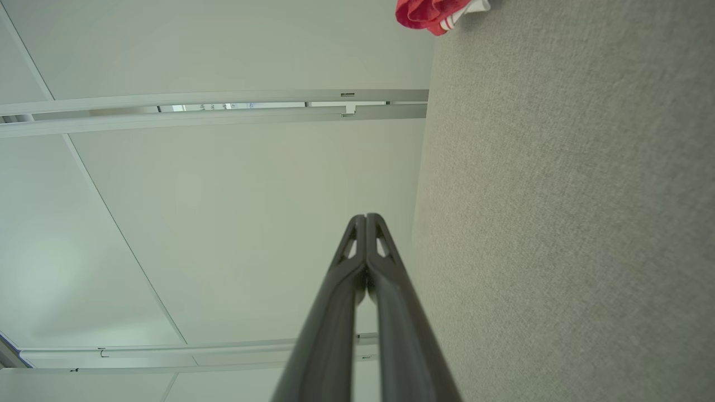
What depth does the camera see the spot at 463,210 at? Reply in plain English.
That's 289 mm.
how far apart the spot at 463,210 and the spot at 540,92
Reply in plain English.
Around 141 mm, point to point.
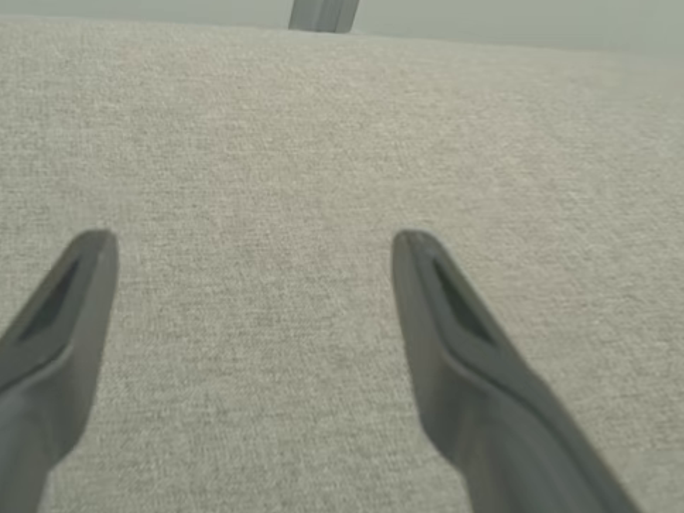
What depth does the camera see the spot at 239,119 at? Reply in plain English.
That's 278 mm.
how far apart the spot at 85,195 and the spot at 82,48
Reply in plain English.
Around 124 mm, point to point.
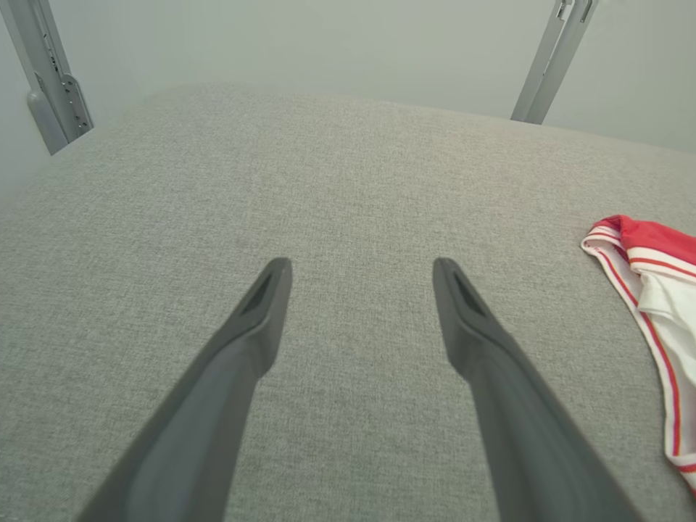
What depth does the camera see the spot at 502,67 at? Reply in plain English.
That's 678 mm.
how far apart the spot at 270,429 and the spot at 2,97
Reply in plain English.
Around 767 mm, point to point.
